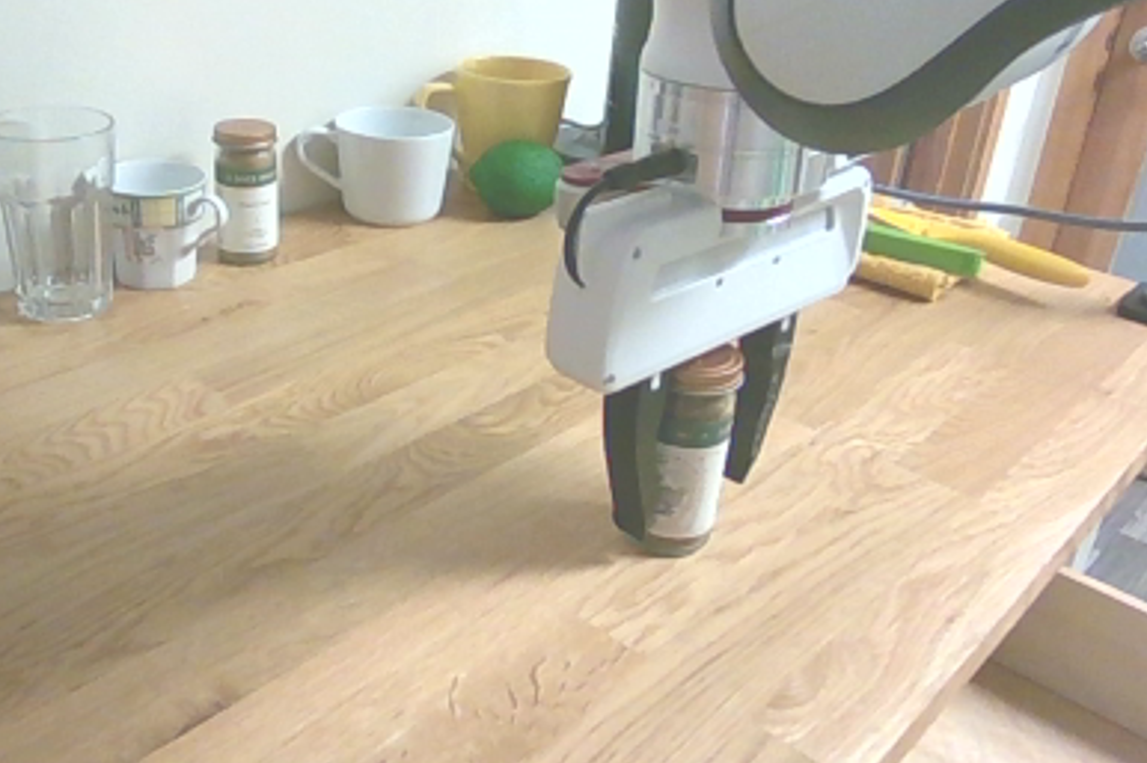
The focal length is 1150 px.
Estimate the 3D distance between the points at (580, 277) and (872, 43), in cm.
16.9
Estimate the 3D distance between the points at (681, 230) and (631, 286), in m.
0.035
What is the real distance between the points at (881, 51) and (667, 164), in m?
0.152
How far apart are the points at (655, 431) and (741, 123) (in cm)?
15.0
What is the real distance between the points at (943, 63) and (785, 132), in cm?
6.1
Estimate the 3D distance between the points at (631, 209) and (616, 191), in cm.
1.0
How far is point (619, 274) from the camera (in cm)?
47.6
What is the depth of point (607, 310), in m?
0.479
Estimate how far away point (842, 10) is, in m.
0.346
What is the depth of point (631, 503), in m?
0.566
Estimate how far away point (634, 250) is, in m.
0.476
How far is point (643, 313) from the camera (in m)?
0.494
